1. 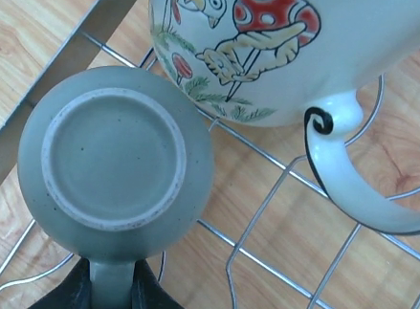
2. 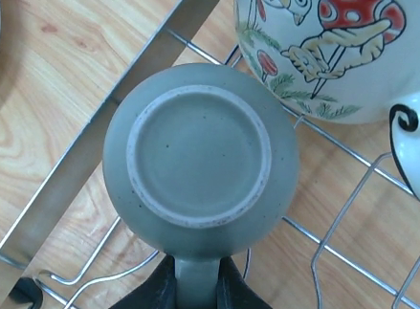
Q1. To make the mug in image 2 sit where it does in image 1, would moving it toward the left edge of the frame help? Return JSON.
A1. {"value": "yes"}

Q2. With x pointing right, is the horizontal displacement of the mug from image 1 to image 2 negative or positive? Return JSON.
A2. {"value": "positive"}

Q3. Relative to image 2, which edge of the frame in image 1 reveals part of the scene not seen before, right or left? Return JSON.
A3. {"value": "right"}

